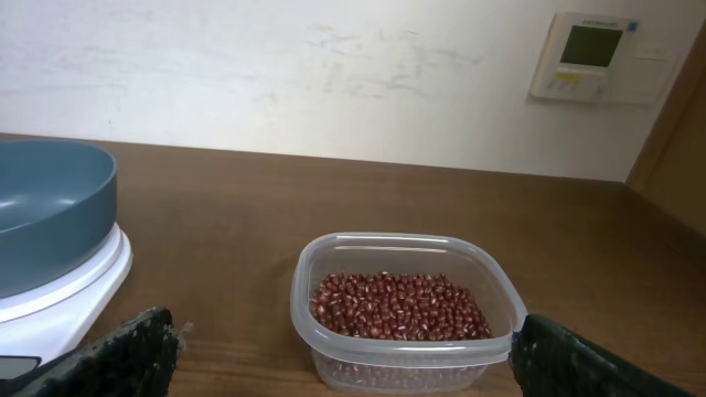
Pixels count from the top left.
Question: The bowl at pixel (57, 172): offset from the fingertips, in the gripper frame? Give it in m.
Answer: left: 0.284 / down: 0.048 / forward: 0.248

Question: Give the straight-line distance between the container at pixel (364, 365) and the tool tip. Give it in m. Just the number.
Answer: 0.155

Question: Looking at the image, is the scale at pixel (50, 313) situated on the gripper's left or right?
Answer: left

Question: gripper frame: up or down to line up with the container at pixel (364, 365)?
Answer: down

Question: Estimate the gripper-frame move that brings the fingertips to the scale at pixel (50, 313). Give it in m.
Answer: left: 0.222 / down: 0.115 / forward: 0.129

